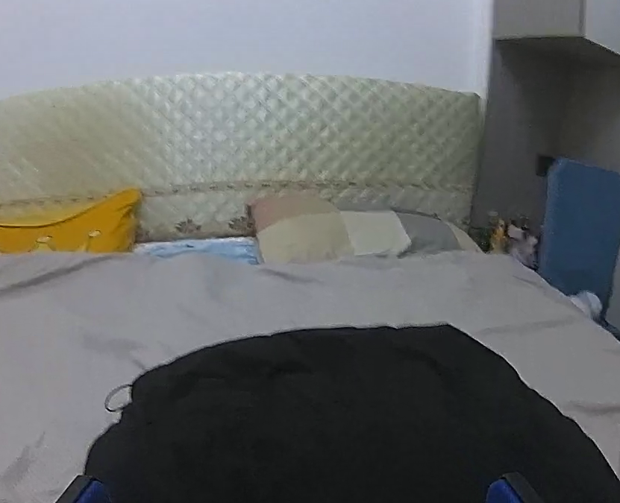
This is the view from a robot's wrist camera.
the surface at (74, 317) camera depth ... 799 mm
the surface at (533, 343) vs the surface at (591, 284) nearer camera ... The surface at (533, 343)
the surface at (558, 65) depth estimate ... 1482 mm
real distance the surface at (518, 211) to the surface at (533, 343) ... 985 mm
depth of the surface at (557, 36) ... 1111 mm
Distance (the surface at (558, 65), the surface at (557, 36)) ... 440 mm
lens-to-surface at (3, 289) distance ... 891 mm
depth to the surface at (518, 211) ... 1660 mm
